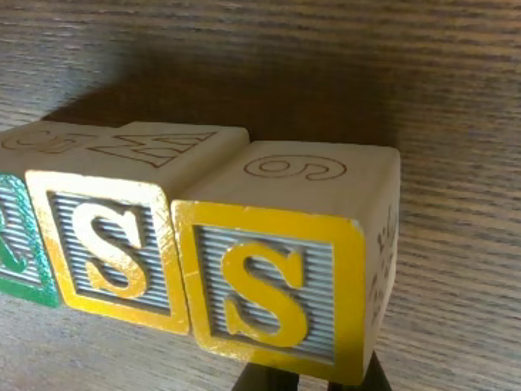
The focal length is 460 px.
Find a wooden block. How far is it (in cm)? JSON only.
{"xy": [288, 216], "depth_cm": 6.5}
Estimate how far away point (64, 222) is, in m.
0.083
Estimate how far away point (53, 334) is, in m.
0.158
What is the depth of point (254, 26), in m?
0.087
